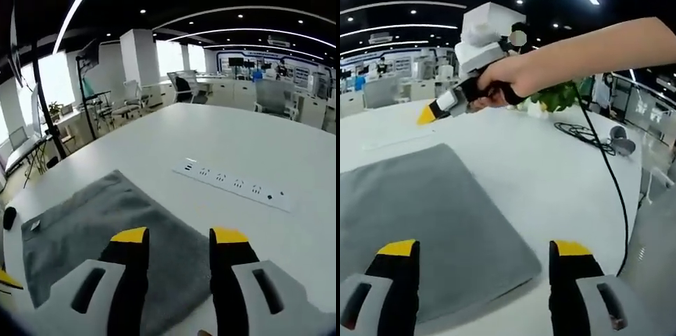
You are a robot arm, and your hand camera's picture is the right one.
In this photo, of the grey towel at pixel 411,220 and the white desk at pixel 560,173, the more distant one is the white desk.
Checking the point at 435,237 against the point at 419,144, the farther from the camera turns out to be the point at 419,144.
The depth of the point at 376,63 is 344 centimetres.
